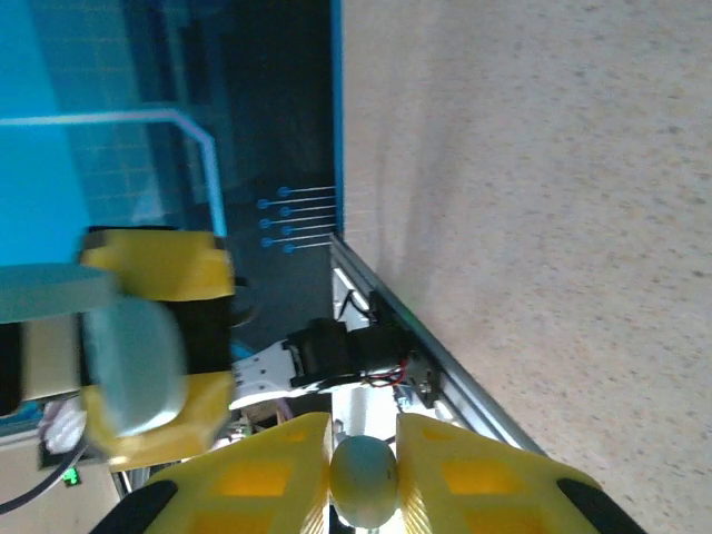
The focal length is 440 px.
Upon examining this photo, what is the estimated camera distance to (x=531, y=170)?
318 mm

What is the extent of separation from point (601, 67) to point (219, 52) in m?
0.579

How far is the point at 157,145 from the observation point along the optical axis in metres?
0.680

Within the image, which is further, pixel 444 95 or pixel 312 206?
pixel 312 206

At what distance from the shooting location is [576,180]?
281 millimetres

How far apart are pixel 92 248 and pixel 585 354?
0.966 feet

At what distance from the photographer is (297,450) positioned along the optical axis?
0.072 metres

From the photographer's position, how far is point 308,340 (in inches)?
20.55

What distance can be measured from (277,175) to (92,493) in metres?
5.251

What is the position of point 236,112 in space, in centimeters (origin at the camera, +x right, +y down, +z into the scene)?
(-19.6, -25.6, 70.1)

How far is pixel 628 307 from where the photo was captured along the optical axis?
10.23 inches

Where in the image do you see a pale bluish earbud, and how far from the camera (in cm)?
[363,481], 8.4 cm

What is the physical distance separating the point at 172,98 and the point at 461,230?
19.91 inches

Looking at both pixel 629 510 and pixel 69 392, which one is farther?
pixel 629 510

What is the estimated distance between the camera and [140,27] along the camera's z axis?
61.1 centimetres

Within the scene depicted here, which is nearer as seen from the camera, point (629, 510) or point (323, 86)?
point (629, 510)

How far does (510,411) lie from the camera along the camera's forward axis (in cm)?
38.6

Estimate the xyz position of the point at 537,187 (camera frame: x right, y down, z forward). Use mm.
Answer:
(131, -61, 315)
